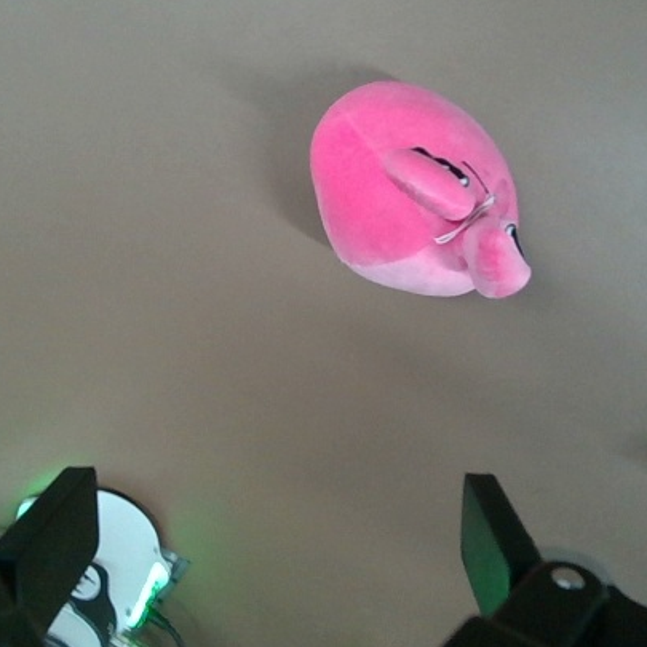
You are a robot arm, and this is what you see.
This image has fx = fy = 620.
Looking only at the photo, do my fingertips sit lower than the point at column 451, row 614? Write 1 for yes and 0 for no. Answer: 0
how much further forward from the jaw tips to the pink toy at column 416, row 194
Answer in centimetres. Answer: Approx. 22.7cm
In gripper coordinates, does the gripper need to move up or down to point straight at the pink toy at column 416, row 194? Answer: Up
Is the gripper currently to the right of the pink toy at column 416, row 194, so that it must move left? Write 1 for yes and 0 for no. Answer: 0
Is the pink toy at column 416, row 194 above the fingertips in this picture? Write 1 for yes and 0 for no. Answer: 1
